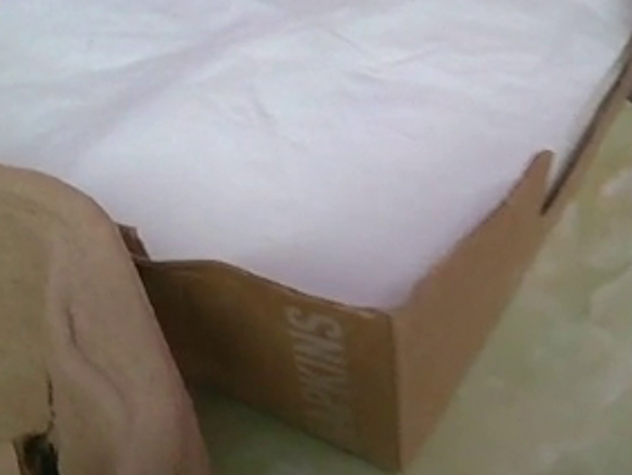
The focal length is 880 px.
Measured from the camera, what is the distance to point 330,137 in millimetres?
244

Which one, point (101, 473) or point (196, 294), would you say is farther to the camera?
point (196, 294)

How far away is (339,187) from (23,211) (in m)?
0.089

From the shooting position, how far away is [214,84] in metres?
0.264

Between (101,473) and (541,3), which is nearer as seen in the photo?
(101,473)

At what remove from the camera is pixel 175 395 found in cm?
14.0

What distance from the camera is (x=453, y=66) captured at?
0.846 feet

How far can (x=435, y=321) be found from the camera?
0.178 metres

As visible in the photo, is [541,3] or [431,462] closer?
[431,462]

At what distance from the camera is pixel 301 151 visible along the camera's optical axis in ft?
0.792

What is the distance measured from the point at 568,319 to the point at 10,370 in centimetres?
13.5

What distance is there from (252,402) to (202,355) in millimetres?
18

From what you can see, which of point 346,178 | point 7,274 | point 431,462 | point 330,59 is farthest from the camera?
point 330,59

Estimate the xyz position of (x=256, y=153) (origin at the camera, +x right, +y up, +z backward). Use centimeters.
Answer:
(-1.6, 2.3, -24.3)

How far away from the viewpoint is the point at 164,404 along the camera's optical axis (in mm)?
135

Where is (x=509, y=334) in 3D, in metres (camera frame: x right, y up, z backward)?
(0.051, -0.026, -0.225)

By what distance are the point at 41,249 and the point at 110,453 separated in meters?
0.045

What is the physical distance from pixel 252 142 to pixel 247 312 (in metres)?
0.079

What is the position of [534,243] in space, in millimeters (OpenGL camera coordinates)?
(58, -2, -229)

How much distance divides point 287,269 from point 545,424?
73 millimetres

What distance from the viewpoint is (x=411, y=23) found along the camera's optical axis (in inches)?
10.79

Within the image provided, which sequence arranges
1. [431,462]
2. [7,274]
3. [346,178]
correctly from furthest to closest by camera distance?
[346,178], [431,462], [7,274]

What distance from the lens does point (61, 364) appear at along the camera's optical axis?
14.5cm
